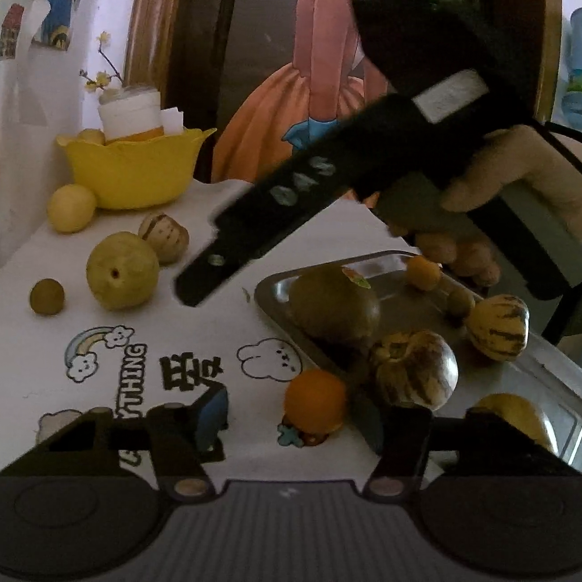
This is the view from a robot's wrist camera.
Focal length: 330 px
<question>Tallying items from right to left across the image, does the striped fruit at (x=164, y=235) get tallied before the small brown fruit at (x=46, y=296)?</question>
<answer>Yes.</answer>
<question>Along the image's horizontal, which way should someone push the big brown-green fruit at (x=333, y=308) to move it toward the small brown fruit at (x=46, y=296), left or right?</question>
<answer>Left.</answer>
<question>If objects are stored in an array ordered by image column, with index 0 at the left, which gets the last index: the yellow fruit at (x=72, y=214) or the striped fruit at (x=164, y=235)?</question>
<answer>The striped fruit.</answer>
